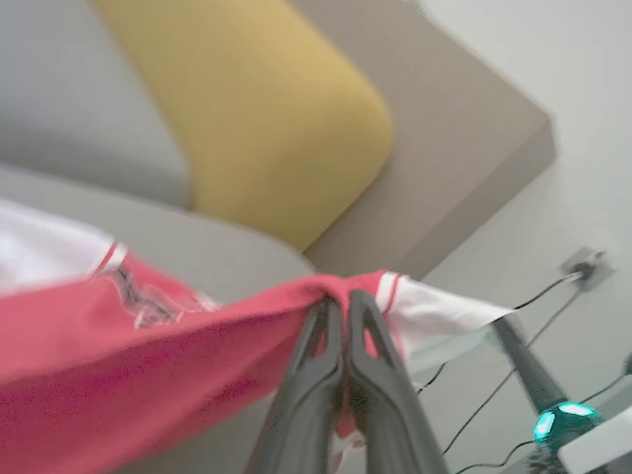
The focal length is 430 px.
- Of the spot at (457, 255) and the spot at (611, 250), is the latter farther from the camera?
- No.
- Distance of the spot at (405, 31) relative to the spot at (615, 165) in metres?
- The direct distance between the spot at (615, 165) and the spot at (405, 31) works out to 0.615 meters.
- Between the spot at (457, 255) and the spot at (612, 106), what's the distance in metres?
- The spot at (457, 255) and the spot at (612, 106) are 0.531 meters apart.
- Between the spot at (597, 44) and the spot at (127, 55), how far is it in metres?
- A straight line from the spot at (127, 55) to the spot at (597, 44) would be 1.204 meters long.
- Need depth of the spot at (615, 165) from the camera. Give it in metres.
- The camera is separated from the spot at (615, 165) by 0.997 meters.
